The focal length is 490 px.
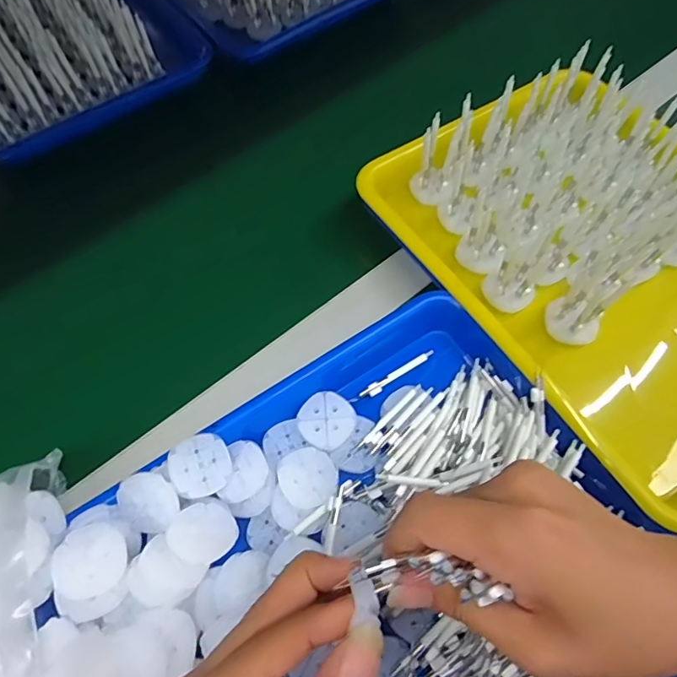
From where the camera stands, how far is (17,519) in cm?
26.5

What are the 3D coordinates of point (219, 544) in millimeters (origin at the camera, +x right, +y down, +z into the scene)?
(-66, 115, 274)

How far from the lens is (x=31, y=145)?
464 millimetres

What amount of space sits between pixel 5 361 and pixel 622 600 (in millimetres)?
690

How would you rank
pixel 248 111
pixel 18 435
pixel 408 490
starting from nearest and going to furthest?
pixel 408 490, pixel 18 435, pixel 248 111

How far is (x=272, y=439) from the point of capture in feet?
1.06

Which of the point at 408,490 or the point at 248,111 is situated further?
the point at 248,111

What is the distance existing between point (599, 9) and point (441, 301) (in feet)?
3.02

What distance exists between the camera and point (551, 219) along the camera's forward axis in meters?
0.40

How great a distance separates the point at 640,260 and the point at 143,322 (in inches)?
25.25

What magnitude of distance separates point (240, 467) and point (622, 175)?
14.90 inches

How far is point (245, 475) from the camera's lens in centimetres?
30.3

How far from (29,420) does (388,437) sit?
53.3 centimetres

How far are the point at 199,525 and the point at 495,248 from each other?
0.913 ft

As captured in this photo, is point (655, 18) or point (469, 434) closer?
point (469, 434)

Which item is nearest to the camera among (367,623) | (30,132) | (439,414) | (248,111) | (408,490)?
(367,623)

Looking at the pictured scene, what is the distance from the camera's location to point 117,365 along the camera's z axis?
71.8 cm

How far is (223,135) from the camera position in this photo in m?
0.71

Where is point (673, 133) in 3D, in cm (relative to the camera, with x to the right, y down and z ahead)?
(25.9, -15.8, 38.2)

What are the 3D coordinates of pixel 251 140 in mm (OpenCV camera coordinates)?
(-125, -286, 713)

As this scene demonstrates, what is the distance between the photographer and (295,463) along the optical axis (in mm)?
304

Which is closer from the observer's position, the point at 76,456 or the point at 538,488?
the point at 538,488

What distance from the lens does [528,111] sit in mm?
422
